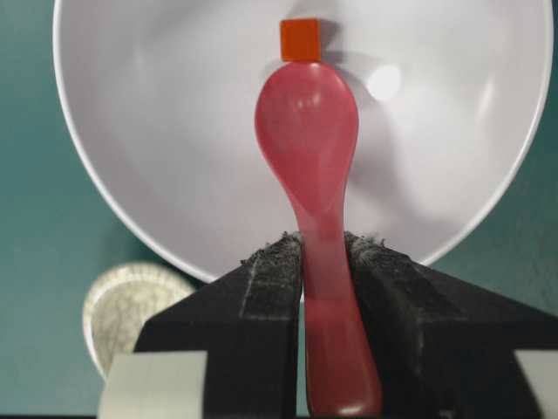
Can you tell me which is farther away, the red block at (301, 39) or pixel (495, 280)? pixel (495, 280)
What's the distance from my viewpoint to pixel (387, 228)? 8 inches
How far away does the bowl at (158, 131) sit from the point where this was shot? 9 inches
Where along the depth axis is pixel (150, 261), counting from the camera? 11 inches
How far is the red block at (301, 39) to pixel (495, 280)? 5 inches
